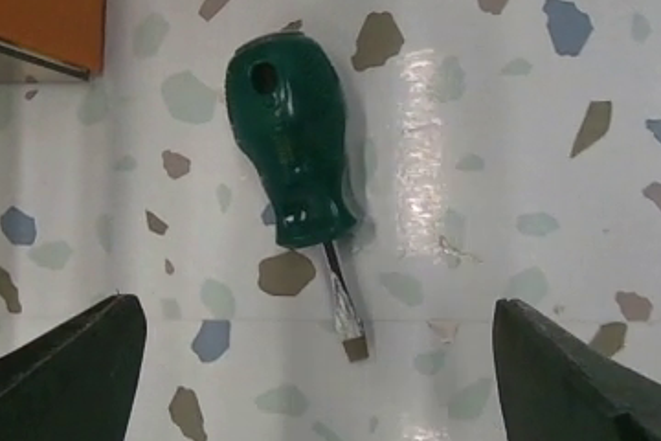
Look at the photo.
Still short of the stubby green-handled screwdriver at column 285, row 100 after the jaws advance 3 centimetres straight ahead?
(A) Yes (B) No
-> A
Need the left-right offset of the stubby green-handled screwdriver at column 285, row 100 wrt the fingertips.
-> 1.1 centimetres left.
